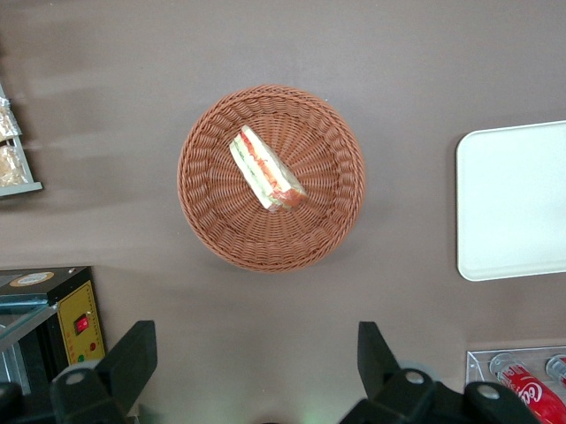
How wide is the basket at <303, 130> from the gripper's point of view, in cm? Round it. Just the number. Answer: 29
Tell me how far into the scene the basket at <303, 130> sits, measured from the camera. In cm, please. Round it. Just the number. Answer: 56
